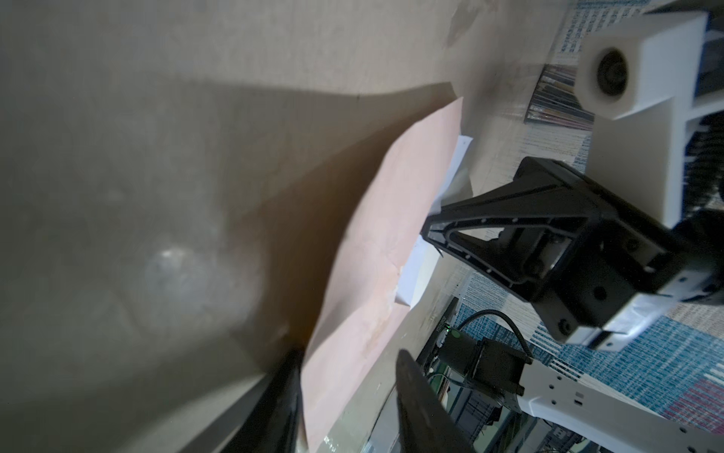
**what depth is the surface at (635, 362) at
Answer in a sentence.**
The surface at (635, 362) lies at roughly 56.6cm from the camera.

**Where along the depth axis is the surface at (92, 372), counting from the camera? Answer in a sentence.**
Measured from the camera, the surface at (92, 372) is 4.3cm away.

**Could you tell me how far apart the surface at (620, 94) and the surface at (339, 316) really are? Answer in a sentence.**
The Euclidean distance from the surface at (620, 94) to the surface at (339, 316) measures 15.1cm.

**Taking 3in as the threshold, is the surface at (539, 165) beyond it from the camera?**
Yes

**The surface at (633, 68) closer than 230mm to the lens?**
Yes

